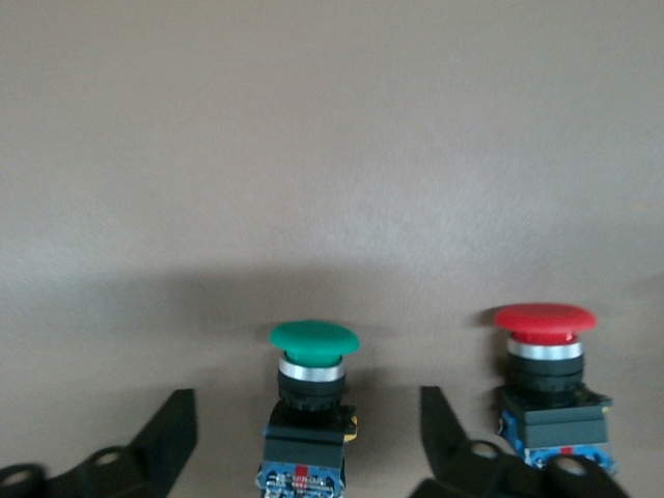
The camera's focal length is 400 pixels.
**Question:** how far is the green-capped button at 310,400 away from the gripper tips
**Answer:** 0.2 centimetres from the fingertips.

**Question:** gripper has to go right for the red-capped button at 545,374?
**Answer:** Yes

